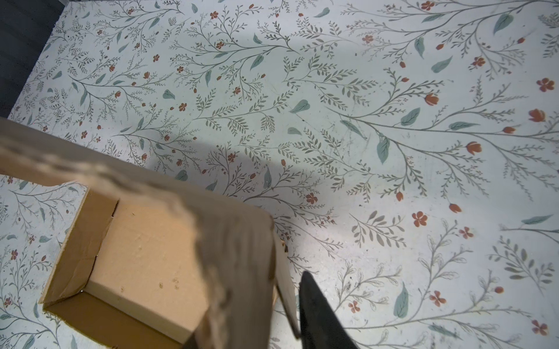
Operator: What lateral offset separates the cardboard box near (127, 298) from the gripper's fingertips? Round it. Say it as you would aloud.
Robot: Eight inches left
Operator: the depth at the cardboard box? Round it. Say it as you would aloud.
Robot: Eleven inches
